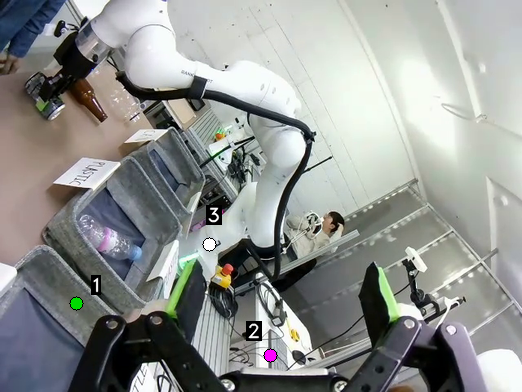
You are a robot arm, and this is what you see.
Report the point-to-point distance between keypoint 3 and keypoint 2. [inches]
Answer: 17.3 inches.
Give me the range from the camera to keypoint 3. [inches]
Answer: 36.7 inches.
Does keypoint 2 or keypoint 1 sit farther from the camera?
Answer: Keypoint 2.
